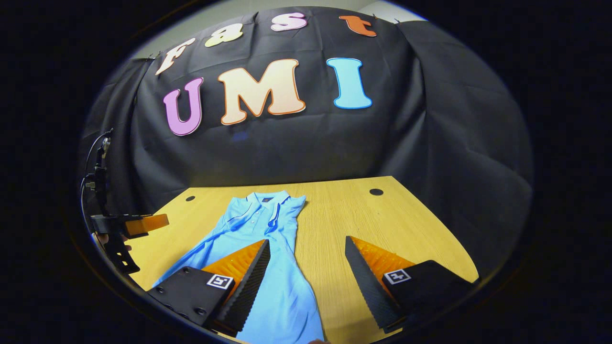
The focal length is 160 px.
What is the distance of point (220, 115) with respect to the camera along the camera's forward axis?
0.530 meters

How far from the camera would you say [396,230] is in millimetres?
332

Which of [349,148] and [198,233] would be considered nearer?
[198,233]

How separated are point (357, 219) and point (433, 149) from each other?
63.3 centimetres

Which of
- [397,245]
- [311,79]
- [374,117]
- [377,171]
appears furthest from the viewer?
[377,171]

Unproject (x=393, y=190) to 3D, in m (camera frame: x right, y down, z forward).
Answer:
(0.338, 0.064, 0.524)

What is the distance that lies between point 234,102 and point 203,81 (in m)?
0.230

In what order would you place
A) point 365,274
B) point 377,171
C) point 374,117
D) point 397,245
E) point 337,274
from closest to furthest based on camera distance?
point 365,274
point 337,274
point 397,245
point 374,117
point 377,171

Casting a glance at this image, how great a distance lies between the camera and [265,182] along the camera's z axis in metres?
0.680

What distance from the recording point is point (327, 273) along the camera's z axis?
0.251 metres

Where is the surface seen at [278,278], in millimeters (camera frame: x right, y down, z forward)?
(-58, 240, 245)

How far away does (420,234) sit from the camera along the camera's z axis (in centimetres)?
29.0

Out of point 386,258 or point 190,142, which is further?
point 190,142

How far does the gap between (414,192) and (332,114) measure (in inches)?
27.17

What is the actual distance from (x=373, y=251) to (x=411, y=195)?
49.0 centimetres

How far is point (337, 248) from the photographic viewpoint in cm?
31.7

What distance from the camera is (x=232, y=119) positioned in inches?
21.03

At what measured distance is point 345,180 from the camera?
656mm

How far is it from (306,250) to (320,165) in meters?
0.410

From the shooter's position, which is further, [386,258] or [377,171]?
[377,171]

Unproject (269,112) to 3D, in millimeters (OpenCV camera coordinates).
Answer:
(-142, -282, 535)

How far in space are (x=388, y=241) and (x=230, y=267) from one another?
14.07 inches

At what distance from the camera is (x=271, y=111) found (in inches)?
21.01
